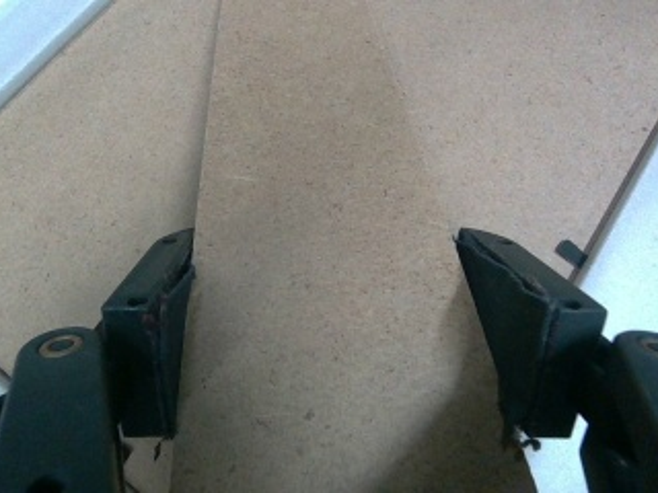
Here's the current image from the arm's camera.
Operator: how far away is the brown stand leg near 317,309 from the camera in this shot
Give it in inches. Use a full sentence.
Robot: The range from the camera to the brown stand leg near 317,309 is 3.1 inches.
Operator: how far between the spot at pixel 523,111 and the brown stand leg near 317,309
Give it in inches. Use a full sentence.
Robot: Measured point to point, the spot at pixel 523,111 and the brown stand leg near 317,309 are 3.6 inches apart.
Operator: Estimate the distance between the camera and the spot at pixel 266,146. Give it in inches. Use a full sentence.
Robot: Relative to the camera, the spot at pixel 266,146 sits at a depth of 3.6 inches.
